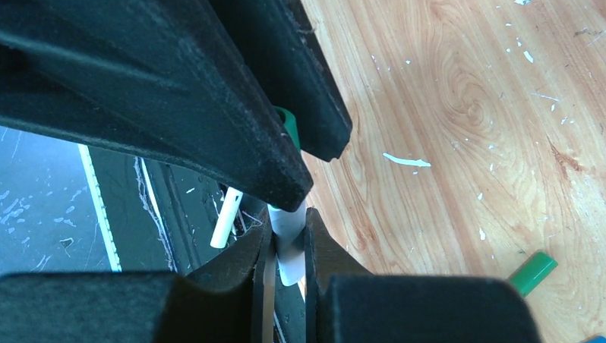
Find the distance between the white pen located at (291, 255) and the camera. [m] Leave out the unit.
0.124
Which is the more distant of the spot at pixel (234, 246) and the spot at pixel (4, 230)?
spot at pixel (4, 230)
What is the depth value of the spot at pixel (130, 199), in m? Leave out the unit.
0.294
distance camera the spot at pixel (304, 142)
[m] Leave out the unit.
0.085
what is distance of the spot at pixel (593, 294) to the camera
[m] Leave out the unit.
0.200
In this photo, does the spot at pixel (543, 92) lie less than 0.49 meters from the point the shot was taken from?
yes
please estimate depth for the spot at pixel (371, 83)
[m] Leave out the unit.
0.246
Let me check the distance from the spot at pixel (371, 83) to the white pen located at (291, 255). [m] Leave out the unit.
0.166
